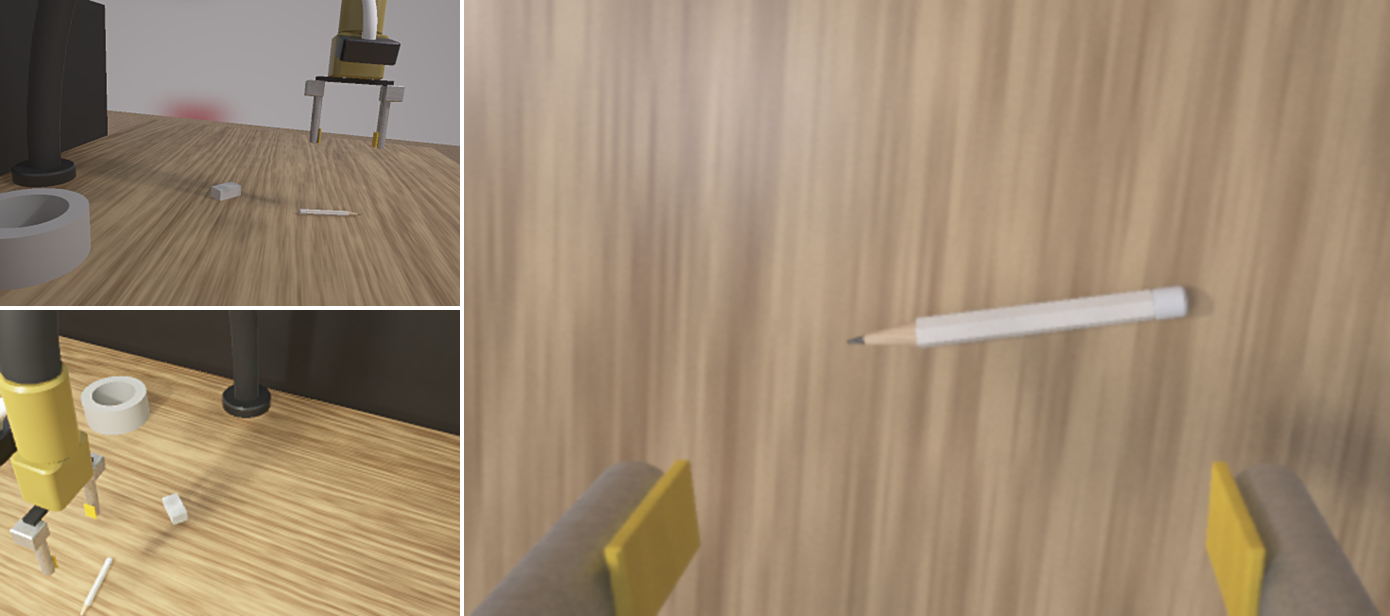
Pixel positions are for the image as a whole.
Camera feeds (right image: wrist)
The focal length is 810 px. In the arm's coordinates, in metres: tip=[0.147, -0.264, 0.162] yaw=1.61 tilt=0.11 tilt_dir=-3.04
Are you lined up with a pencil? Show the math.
Pencil: pixel (1034, 319)
Where the gripper would land: (991, 323)
Gap right in the image ≈ 0.011 m
Gap up in the image ≈ 0.001 m
Image right, in the arm's axes = (cos(yaw), sin(yaw)) = (cos(1.61), sin(1.61)) = (-0.039, 0.999)
Image up, in the arm's axes = (-sin(yaw), cos(yaw)) = (-0.999, -0.039)
Move = gap right × image right + gap up × image up = 0.011 × (-0.039, 0.999) + 0.001 × (-0.999, -0.039) = (-0.001, 0.011) m
New position = tip + move = (0.147, -0.264) + (-0.001, 0.011) = (0.146, -0.253) m
Length of the move = √((-0.001)² + 0.011²) = 0.011 m
Lined up (within 0.02 m)? 0.011 < 0.02, so yes
